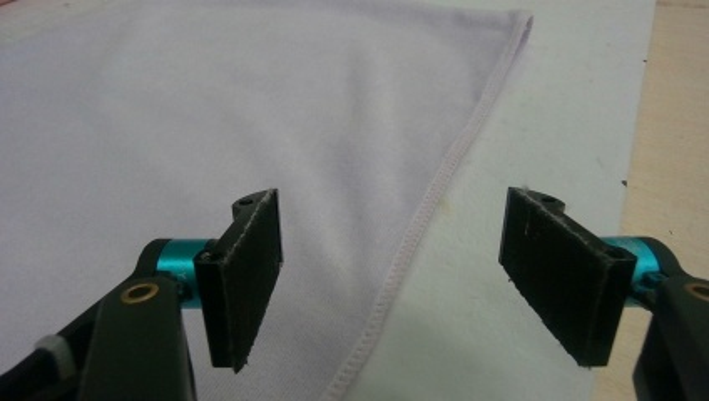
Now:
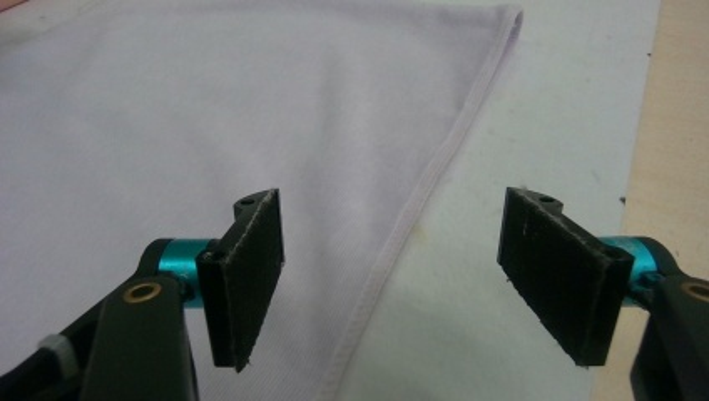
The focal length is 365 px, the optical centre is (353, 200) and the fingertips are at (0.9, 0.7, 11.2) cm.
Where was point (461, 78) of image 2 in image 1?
[477, 73]
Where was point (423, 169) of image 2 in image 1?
[447, 150]
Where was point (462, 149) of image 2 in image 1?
[480, 135]
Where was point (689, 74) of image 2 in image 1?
[680, 80]
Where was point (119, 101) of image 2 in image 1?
[154, 82]
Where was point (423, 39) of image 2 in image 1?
[441, 37]
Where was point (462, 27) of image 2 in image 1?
[476, 29]
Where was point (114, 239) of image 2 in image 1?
[161, 204]
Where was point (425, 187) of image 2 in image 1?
[450, 165]
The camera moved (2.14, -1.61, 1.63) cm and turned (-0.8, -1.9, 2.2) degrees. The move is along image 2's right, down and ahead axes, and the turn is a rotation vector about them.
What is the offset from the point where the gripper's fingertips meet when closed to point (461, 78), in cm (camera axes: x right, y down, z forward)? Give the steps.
Same point in image 1: (477, 73)
Lens distortion: small
Without the rotation = (477, 73) rotated by (0.8, 1.9, -2.2) degrees = (486, 61)
Shift in x = 486 - 461 = 25 px
Pixels from centre = 486 - 353 = 133 px
Depth = (focal length · move right - pixels from centre · move ahead) / shift = (365 · 2.14 - 133 · 1.63) / 25 = (781.1 - 216.79) / 25 = 564.31 / 25 = 22.6 cm
Right of the camera = (x - centre x) · depth / focal length = (461 - 353) · 22.6 / 365 = 6.7 cm
Down from the camera = (y - centre y) · depth / focal length = (78 - 200) · 22.6 / 365 = -7.6 cm
Offset = (right, down, depth) - fingertips = (6.7, -7.6, 22.6) - (0.9, 0.7, 11.2) = (5.8, -8.3, 11.4) cm
Would the fingertips close on that exact spot? no
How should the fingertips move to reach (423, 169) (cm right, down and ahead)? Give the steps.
Same point in image 1: (447, 150)
Lens distortion: small
Without the rotation = (447, 150) rotated by (0.8, 1.9, -2.2) degrees = (458, 140)
Shift in x = 458 - 423 = 35 px
Pixels from centre = 458 - 353 = 105 px
Depth = (focal length · move right - pixels from centre · move ahead) / shift = (365 · 2.14 - 105 · 1.63) / 35 = (781.1 - 171.15) / 35 = 609.95 / 35 = 17.4 cm
Right of the camera = (x - centre x) · depth / focal length = (423 - 353) · 17.4 / 365 = 3.3 cm
Down from the camera = (y - centre y) · depth / focal length = (169 - 200) · 17.4 / 365 = -1.5 cm
Offset = (right, down, depth) - fingertips = (3.3, -1.5, 17.4) - (0.9, 0.7, 11.2) = (2.4, -2.2, 6.2) cm
Would the fingertips close on that exact spot? no
